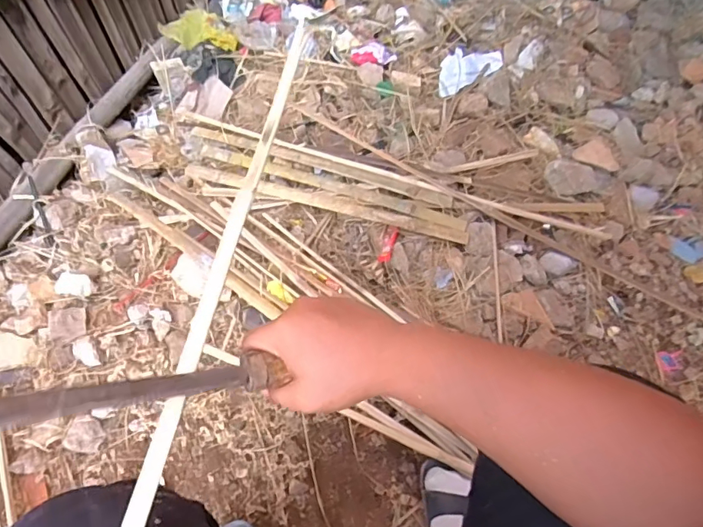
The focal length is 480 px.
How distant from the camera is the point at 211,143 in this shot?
1014mm

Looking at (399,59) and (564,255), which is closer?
(564,255)

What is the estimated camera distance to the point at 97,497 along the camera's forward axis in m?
0.37

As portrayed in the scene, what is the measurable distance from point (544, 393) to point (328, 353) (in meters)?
0.15

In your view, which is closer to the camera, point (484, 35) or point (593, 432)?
point (593, 432)

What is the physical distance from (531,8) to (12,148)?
126.2 cm

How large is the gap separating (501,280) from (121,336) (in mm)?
670

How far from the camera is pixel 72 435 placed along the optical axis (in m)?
0.74

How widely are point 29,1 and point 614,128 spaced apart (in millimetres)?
1167

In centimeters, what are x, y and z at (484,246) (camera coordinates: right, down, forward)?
(25.0, -3.2, 90.5)

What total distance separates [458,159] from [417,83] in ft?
0.75

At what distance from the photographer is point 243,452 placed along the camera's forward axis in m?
0.76

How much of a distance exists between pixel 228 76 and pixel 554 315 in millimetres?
900

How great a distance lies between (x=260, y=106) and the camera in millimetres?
1107

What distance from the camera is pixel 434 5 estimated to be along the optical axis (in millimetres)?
1279

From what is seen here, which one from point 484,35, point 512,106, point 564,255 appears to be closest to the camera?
point 564,255

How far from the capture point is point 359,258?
92.0 cm

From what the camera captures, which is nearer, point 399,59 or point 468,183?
point 468,183

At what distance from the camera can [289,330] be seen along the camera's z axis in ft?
1.20

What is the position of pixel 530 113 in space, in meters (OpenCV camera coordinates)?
(0.403, -0.338, 1.089)

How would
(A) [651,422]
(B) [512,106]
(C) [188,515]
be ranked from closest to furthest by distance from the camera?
(A) [651,422] → (C) [188,515] → (B) [512,106]

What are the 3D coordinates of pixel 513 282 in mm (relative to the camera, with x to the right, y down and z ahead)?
(293, 34, 875)

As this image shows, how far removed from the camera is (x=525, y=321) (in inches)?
33.11
